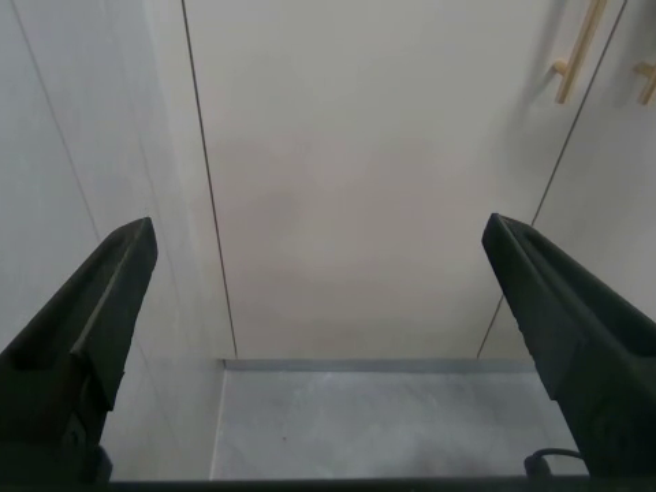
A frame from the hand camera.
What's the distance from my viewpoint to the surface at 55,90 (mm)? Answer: 220 millimetres.
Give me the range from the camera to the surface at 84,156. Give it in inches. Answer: 10.0 inches.
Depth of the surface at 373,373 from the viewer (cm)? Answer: 82.3 centimetres.
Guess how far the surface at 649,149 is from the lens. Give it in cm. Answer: 51.4 centimetres.
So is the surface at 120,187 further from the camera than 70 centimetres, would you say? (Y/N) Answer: N.
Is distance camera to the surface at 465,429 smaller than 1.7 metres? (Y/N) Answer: Y.
